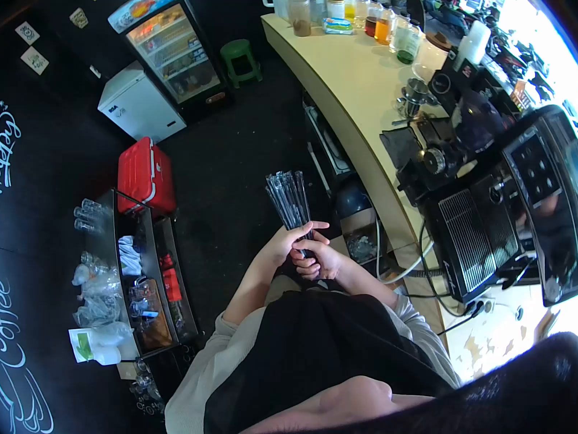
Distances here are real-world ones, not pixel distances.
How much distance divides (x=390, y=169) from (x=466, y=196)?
9.73 inches

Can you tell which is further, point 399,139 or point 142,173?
point 142,173

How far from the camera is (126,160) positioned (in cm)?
147.6

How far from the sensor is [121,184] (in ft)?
4.607

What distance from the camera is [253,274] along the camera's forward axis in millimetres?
428

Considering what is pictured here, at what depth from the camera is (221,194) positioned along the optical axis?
5.577 ft

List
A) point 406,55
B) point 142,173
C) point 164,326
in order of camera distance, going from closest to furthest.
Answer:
point 406,55
point 164,326
point 142,173

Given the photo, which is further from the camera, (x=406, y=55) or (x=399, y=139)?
(x=406, y=55)

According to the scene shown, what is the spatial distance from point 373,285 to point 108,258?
124.8cm

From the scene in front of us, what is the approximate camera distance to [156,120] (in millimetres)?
1671

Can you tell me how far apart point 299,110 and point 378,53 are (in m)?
1.084

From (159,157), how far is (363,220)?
164.0 cm

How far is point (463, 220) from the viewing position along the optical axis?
17.81 inches

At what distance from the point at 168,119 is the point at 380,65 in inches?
74.35

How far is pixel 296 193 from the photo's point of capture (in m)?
0.440

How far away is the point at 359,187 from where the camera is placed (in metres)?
1.191

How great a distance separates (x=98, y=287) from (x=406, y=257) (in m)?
1.369

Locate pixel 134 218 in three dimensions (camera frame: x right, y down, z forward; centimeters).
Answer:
(-112.4, 0.5, 133.2)

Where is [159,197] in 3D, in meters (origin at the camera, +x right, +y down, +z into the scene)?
(-0.981, -0.155, 1.481)

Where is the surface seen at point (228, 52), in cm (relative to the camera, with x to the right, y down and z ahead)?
(-55.9, -161.6, 167.2)

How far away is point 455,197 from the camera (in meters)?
0.469

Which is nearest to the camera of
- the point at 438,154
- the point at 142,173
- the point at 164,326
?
the point at 438,154

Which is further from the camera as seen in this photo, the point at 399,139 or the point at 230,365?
the point at 399,139
